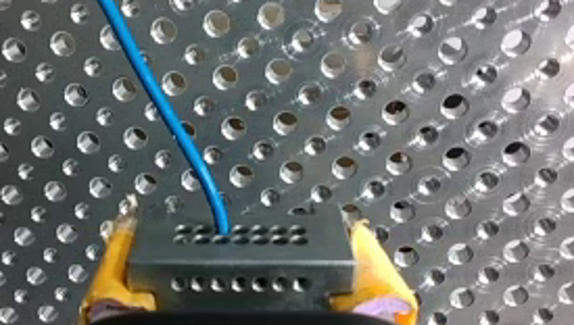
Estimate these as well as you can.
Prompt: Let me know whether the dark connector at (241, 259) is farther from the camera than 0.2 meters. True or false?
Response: False

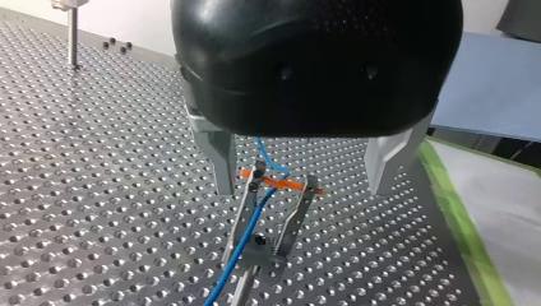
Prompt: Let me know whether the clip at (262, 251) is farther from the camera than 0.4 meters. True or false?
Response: False

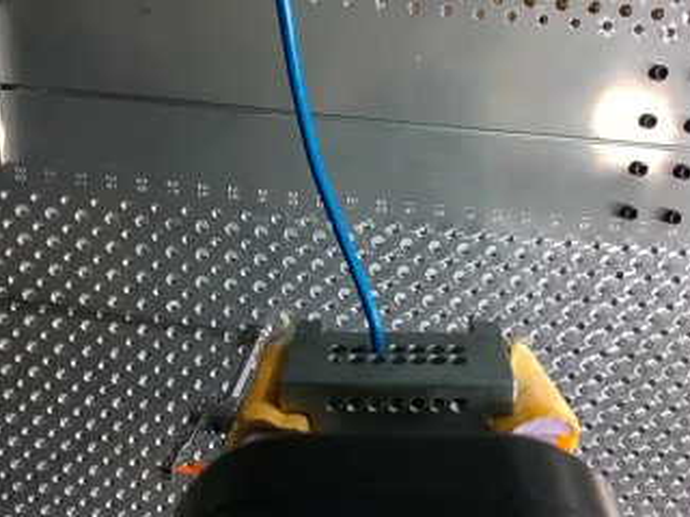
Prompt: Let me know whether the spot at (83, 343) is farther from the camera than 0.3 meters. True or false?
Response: True

